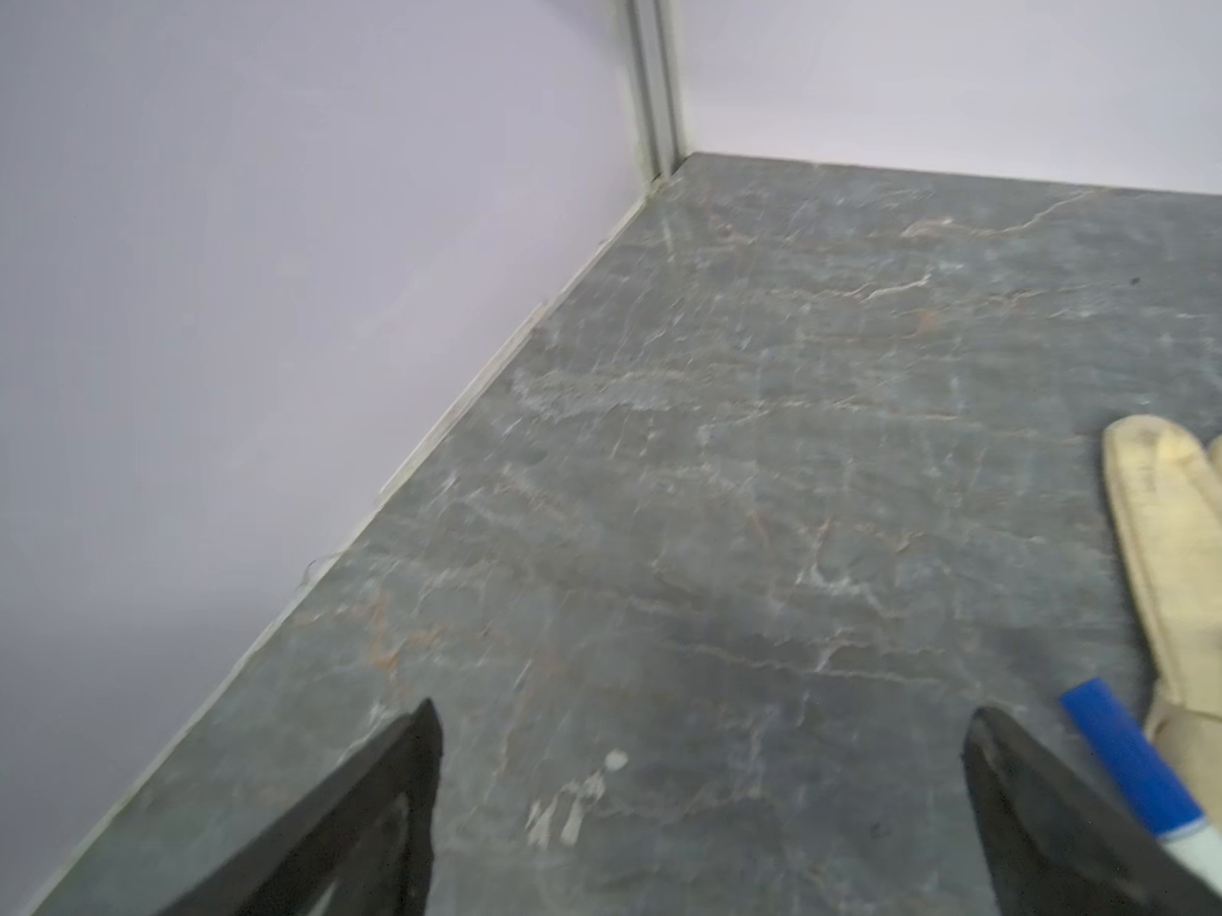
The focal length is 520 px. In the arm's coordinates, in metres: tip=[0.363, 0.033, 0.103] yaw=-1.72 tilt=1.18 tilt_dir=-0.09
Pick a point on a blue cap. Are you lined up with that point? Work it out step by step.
Blue cap: pixel (1126, 763)
Going straight down, the gripper lands at: (720, 825)
Gap right in the picture ≈ 0.111 m
Gap up in the picture ≈ 0.007 m
Picture right, in the arm's axes = (cos(yaw), sin(yaw)) = (cos(-1.72), sin(-1.72)) = (-0.149, -0.989)
Picture up, in the arm's axes = (-sin(yaw), cos(yaw)) = (0.989, -0.149)
Move = gap right × picture right + gap up × picture up = 0.111 × (-0.149, -0.989) + 0.007 × (0.989, -0.149) = (-0.010, -0.111) m
Target = tip + move = (0.363, 0.033) + (-0.010, -0.111) = (0.353, -0.078) m
Length of the move = √((-0.010)² + (-0.111)²) = 0.111 m
Lined up (within 0.02 m)? 0.111 ≥ 0.02, so no
